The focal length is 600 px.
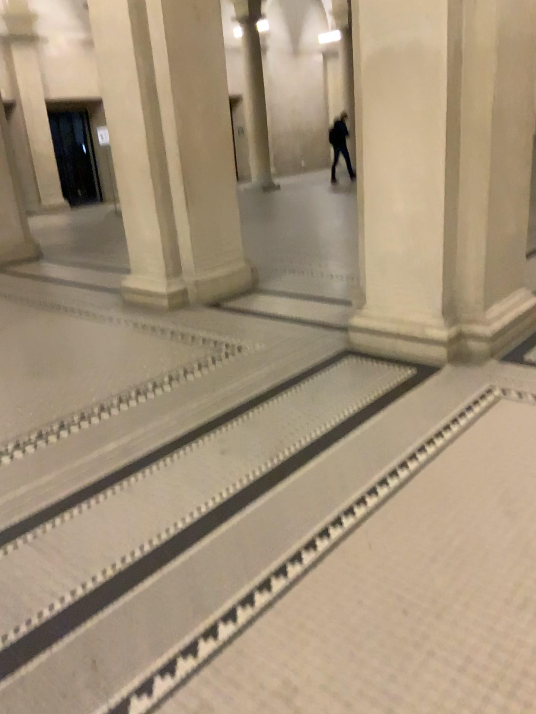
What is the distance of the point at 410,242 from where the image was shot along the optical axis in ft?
11.7

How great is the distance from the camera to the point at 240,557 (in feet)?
7.02

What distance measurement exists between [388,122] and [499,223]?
0.88m

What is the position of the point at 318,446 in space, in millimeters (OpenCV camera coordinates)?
(250, 472, 2893)

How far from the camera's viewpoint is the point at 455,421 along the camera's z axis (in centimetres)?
300

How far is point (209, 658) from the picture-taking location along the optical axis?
1.72 metres

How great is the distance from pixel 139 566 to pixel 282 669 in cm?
71

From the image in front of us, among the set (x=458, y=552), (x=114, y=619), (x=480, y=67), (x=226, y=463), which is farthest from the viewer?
(x=480, y=67)

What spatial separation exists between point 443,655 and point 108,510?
4.72ft

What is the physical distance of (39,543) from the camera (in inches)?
91.0

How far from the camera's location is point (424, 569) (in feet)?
6.57

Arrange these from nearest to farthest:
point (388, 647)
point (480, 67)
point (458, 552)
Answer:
point (388, 647)
point (458, 552)
point (480, 67)

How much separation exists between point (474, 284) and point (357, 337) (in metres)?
0.88

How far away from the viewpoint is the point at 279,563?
2098mm

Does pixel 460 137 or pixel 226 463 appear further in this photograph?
pixel 460 137

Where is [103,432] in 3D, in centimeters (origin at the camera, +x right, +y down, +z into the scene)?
(-88, 45, 322)

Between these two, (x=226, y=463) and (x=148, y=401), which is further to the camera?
(x=148, y=401)

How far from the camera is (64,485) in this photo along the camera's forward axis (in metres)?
2.72

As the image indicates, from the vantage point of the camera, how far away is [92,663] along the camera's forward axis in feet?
5.70

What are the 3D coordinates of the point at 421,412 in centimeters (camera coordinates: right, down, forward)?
(81, 33, 313)

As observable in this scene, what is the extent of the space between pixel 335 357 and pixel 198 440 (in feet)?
4.45

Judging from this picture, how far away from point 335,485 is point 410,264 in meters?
1.64

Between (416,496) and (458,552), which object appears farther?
(416,496)
